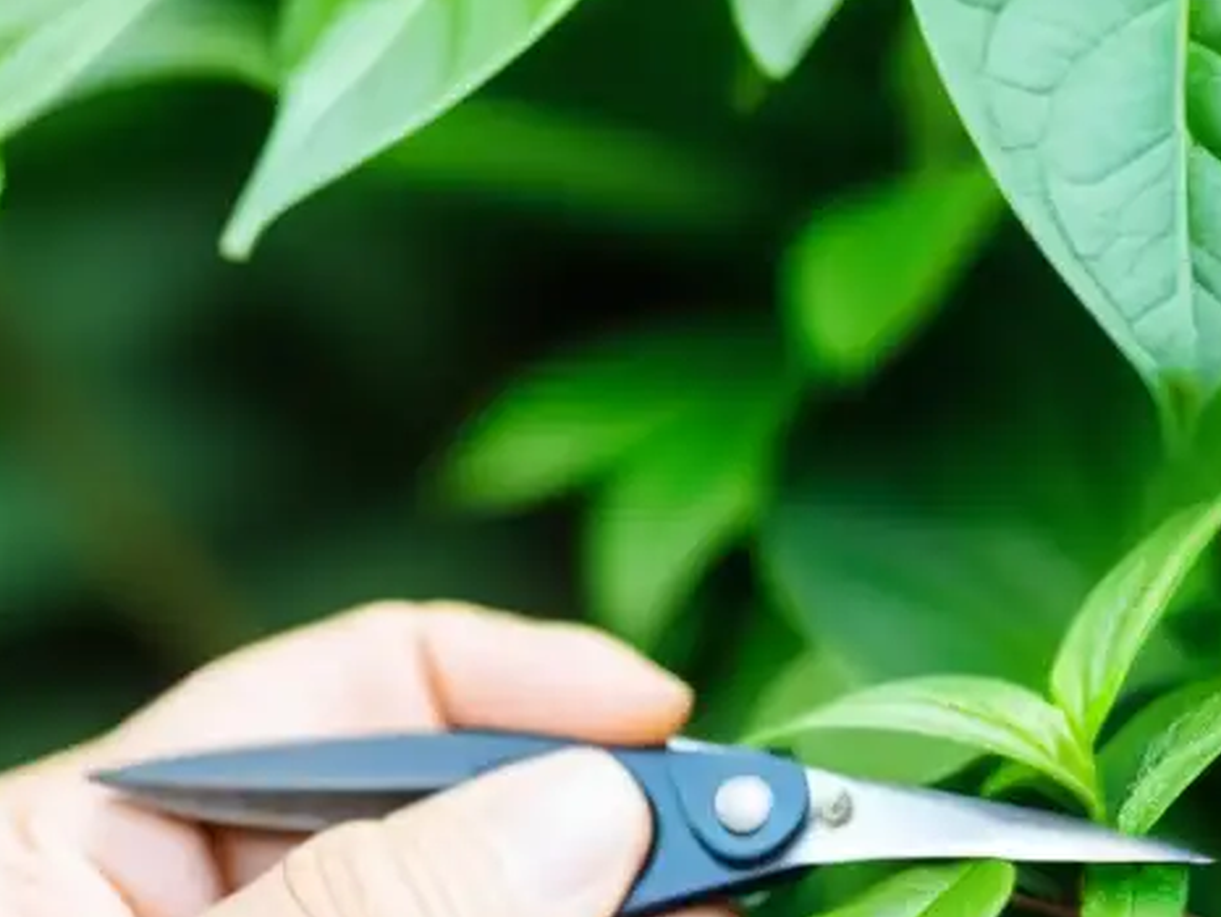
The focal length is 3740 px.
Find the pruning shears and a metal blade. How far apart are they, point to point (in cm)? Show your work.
Pruning shears: at (682, 787), depth ≈ 46.9 cm
Metal blade: at (952, 831), depth ≈ 43.8 cm
Difference in the image plane ≈ 3.0 cm
Depth difference = 46.9 - 43.8 = 3.1 cm
Straight-line distance = √(difference in the image plane² + depth difference²) = √(3.0² + 3.1²) = 4.3 cm
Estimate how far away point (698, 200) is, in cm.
56.2
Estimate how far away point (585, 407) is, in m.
0.56
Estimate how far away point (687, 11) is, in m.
0.55
